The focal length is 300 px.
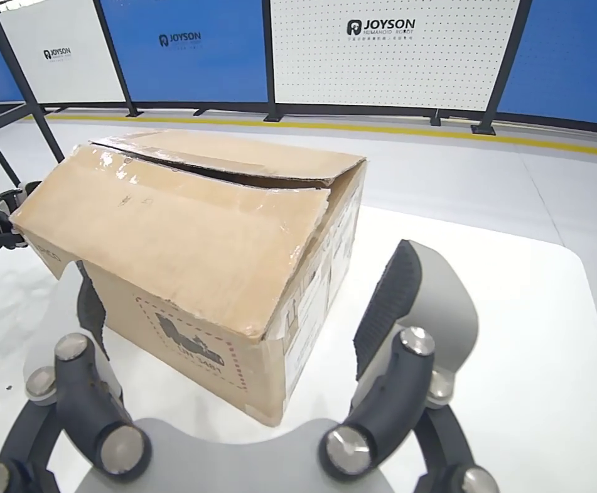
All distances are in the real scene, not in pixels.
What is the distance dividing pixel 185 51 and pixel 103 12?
0.79 meters

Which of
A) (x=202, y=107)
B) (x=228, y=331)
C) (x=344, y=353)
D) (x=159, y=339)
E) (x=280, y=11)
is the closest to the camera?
(x=228, y=331)

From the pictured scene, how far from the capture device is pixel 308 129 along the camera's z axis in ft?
7.51

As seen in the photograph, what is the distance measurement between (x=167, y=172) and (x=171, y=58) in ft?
8.69

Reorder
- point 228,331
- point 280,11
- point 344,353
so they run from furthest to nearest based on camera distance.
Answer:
point 280,11
point 344,353
point 228,331

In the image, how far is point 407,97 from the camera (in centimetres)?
218.2

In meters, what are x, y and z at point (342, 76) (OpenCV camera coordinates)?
(0.310, -1.201, 2.160)

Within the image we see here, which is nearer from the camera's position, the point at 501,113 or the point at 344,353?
the point at 344,353

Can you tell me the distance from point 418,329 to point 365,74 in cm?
241.4

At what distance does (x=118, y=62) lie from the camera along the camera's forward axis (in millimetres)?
2366

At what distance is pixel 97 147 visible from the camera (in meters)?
0.29

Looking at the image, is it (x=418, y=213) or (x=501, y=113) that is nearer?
(x=418, y=213)

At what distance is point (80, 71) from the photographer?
8.176 ft

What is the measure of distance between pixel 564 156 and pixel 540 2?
0.87m

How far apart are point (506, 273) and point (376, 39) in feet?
6.82

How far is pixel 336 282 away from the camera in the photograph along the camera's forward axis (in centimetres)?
36.5

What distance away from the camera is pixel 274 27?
2.01 meters

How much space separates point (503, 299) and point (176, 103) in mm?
2859

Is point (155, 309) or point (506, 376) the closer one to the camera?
point (155, 309)

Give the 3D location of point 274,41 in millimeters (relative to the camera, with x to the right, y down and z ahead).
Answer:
(-168, -1456, 2067)

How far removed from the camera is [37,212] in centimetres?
25.9

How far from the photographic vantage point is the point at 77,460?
263 millimetres

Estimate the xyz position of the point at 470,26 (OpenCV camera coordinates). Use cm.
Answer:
(103.3, -130.2, 183.2)
